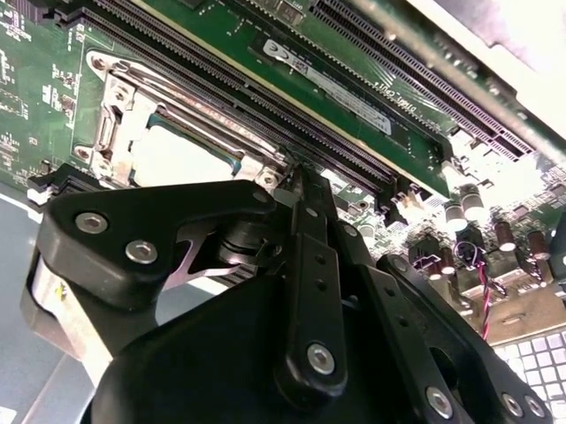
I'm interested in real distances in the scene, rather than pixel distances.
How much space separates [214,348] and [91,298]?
0.091 feet

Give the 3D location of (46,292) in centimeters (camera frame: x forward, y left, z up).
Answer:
(7.5, 5.1, -1.8)

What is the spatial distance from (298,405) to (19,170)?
0.21m

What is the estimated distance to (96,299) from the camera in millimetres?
70

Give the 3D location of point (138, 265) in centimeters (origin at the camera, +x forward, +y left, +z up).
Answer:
(6.9, 2.8, -1.1)

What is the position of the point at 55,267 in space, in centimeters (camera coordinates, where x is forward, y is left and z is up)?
(7.1, 4.6, -1.2)

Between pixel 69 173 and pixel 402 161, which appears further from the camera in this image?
pixel 69 173

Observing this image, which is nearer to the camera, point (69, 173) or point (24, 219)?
point (69, 173)

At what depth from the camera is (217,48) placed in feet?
0.30

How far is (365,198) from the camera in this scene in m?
0.16

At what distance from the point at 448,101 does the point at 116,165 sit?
0.15m

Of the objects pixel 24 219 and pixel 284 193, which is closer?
pixel 284 193

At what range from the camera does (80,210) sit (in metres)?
0.07

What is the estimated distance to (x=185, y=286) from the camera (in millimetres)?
241

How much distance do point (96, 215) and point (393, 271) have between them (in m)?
0.09

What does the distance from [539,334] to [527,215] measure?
0.171 feet

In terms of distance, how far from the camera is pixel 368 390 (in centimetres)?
6.9

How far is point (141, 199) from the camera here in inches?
3.38

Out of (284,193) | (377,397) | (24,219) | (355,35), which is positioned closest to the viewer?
(377,397)

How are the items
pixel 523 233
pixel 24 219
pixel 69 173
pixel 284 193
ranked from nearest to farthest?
pixel 284 193
pixel 523 233
pixel 69 173
pixel 24 219

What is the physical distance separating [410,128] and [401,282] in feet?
0.18

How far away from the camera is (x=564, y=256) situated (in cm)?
15.5

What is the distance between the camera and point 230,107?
13.7 centimetres
